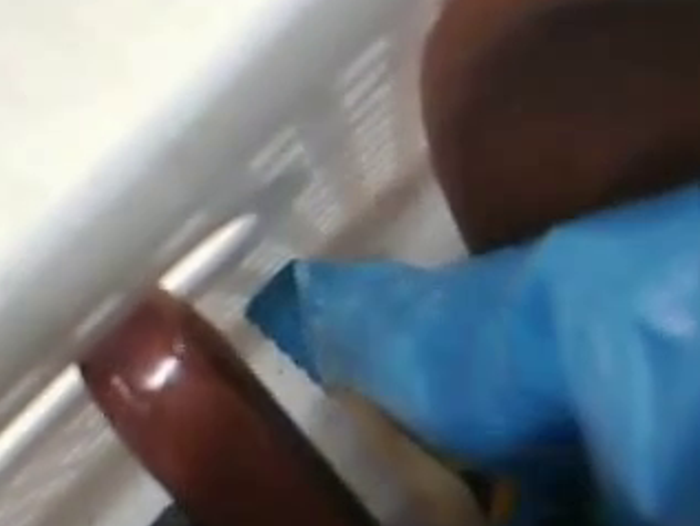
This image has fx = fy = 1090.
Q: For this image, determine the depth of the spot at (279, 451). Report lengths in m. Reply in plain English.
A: In camera coordinates, the spot at (279, 451) has a depth of 0.100 metres.
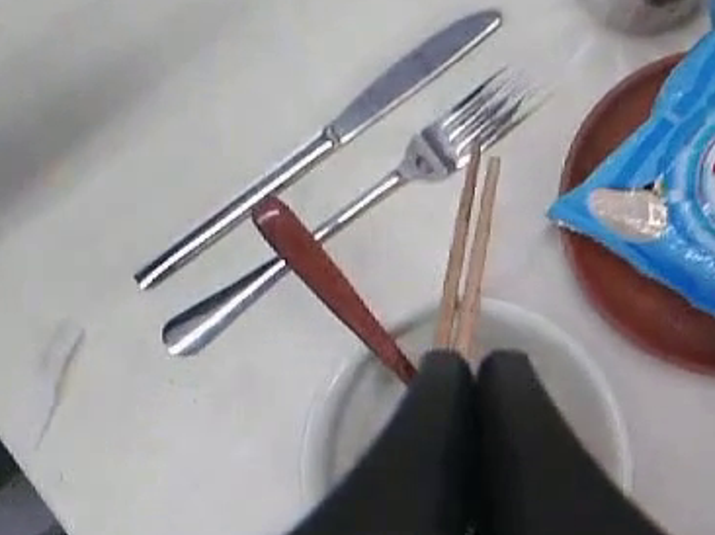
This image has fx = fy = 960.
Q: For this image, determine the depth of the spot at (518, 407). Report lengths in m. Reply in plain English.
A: In camera coordinates, the spot at (518, 407) has a depth of 0.100 metres.
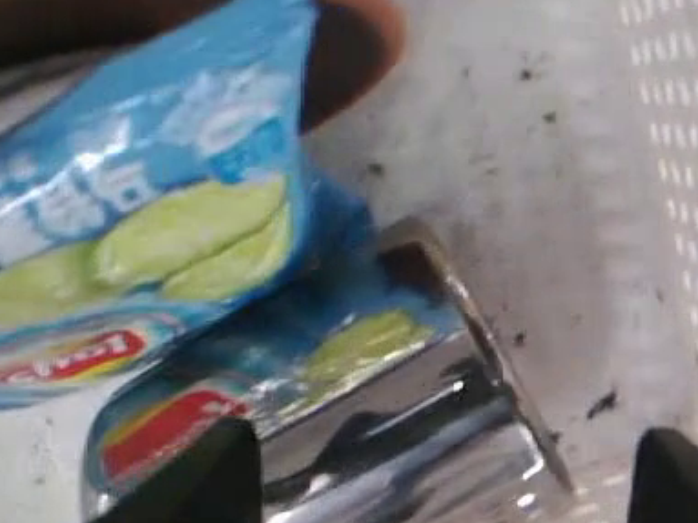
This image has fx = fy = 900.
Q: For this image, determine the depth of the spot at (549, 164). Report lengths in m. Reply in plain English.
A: In camera coordinates, the spot at (549, 164) has a depth of 0.206 metres.
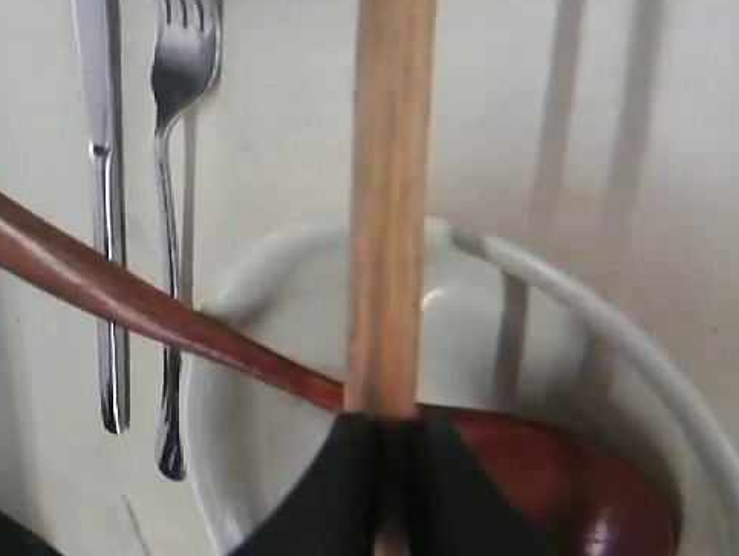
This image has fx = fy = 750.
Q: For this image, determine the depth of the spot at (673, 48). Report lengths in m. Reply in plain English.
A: In camera coordinates, the spot at (673, 48) has a depth of 0.149 metres.
